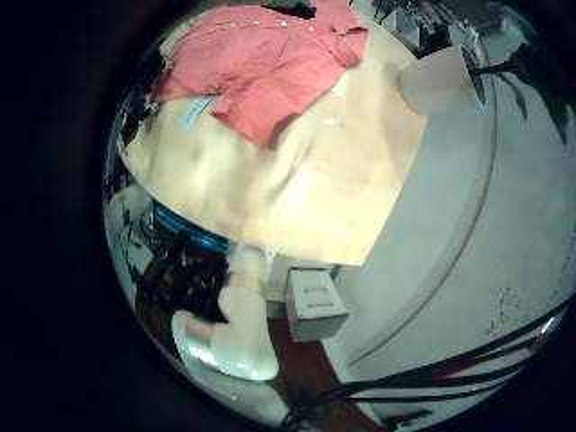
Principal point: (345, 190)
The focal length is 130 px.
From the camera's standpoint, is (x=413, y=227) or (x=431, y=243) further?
(x=413, y=227)

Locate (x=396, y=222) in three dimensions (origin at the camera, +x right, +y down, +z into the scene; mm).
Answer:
(346, 217, 868)

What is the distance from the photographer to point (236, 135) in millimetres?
213

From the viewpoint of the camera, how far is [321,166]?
30.0 centimetres

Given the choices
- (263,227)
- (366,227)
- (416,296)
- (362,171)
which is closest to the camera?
(263,227)

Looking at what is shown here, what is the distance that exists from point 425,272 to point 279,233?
0.752 metres

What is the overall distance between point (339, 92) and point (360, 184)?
0.233 metres

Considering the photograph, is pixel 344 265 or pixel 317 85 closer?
pixel 317 85

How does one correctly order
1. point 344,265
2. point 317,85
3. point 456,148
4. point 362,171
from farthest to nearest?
point 344,265 > point 456,148 > point 362,171 > point 317,85

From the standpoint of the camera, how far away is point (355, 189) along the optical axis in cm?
34.9

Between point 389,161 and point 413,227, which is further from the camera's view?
point 413,227

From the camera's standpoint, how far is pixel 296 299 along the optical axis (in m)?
0.776

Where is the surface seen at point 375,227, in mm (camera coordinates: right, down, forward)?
(93, 118, 410)

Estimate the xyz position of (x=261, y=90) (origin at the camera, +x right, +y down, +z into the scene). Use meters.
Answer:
(-0.166, -0.197, 0.200)

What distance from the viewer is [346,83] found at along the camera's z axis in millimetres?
272

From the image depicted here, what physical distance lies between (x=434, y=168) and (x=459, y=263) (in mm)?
568

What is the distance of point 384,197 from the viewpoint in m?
0.395

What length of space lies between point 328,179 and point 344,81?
24.1cm

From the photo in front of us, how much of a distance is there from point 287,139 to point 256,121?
2.84 inches

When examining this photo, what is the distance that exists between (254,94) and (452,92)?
429 mm

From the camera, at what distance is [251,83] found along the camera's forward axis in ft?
0.609

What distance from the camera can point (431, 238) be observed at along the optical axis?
2.124 ft

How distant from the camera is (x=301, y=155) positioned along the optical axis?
0.911 feet
